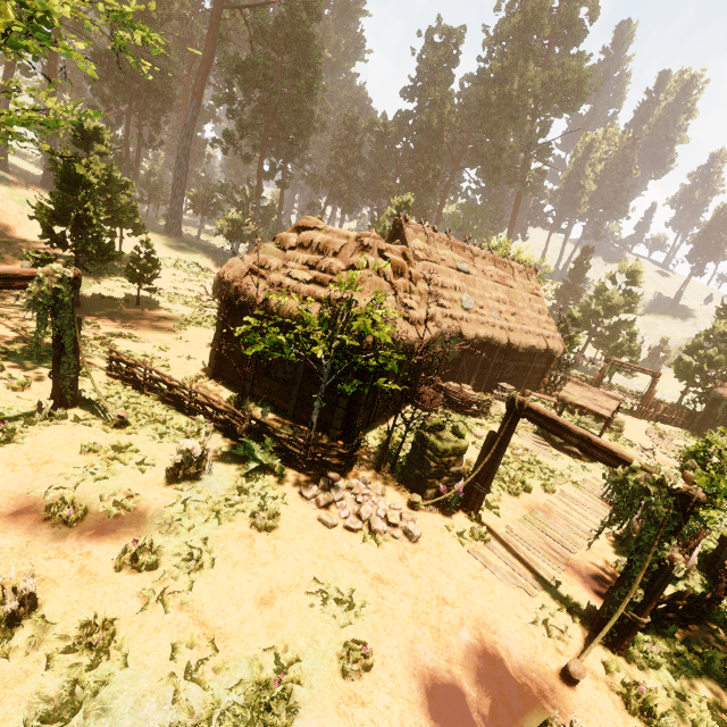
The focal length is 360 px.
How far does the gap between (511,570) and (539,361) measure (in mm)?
17802

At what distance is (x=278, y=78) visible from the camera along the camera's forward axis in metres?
43.0

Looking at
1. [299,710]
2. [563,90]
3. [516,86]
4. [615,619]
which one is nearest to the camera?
[299,710]

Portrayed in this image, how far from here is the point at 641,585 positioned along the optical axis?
6.71 meters

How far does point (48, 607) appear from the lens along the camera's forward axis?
5.12m

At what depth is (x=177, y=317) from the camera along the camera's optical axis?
20016mm

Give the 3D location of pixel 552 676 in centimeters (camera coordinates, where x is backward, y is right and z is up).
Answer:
(-619, 322, -533)

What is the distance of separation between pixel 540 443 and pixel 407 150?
177 ft

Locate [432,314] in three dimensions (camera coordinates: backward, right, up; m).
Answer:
(-14.33, 2.71, 1.95)

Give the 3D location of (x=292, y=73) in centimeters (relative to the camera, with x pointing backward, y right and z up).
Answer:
(-4025, -786, 3214)

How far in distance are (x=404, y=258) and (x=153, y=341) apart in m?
11.6

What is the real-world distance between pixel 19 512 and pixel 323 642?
573 cm

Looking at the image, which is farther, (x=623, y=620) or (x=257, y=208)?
(x=257, y=208)

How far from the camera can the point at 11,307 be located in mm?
14781

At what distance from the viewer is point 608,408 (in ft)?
49.7

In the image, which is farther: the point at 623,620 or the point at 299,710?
the point at 623,620

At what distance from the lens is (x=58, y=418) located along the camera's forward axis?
29.2 feet

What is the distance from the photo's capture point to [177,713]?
4367 mm

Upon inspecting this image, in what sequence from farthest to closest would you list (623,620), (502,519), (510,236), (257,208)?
(510,236) → (257,208) → (502,519) → (623,620)

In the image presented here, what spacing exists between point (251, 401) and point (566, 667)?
425 inches

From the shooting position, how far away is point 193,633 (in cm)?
522

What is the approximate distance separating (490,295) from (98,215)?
19797 millimetres

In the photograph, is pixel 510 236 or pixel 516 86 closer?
pixel 516 86
